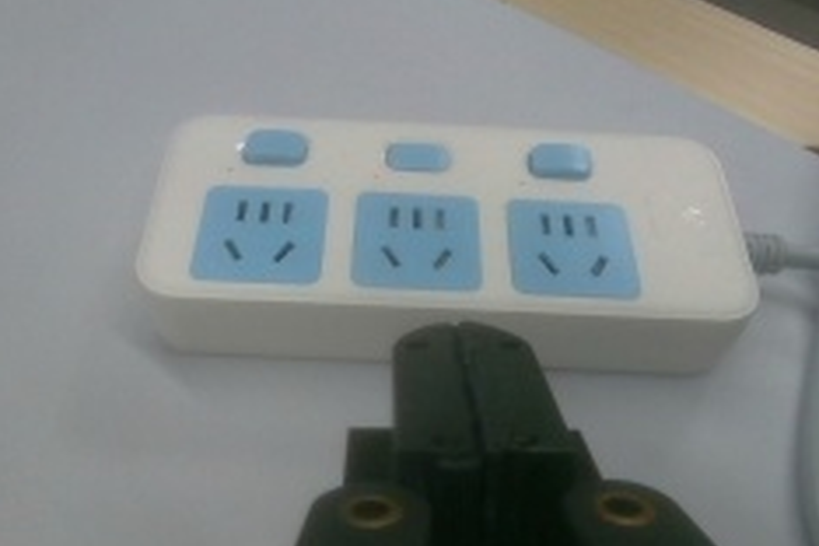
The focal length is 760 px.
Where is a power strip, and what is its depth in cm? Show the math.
Location: (442, 250)
Edges: (146, 231), (744, 256)
Size in the image = √((744 − 146)² + (256 − 231)²) = 599 px
Physical size ≈ 16.4 cm
Depth = focal length × physical size / size in the image = 760 × 16.4 / 599 = 20.8 cm
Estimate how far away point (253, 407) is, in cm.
21.1
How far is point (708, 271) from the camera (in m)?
0.21
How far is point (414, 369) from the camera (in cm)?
10.5
